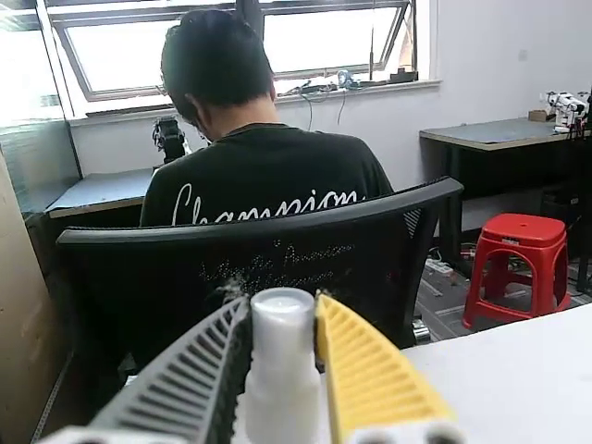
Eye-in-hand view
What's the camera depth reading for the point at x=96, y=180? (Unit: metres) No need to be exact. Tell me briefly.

Estimated at 1.8 m.

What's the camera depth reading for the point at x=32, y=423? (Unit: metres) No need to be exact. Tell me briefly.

Estimated at 1.0 m.

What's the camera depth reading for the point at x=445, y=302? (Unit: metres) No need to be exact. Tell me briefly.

Estimated at 1.8 m.

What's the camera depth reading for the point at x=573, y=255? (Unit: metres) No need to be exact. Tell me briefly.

Estimated at 2.0 m.

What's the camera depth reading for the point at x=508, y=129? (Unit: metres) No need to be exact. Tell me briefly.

Estimated at 2.0 m.

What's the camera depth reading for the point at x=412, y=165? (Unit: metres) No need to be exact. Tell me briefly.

Estimated at 2.3 m.

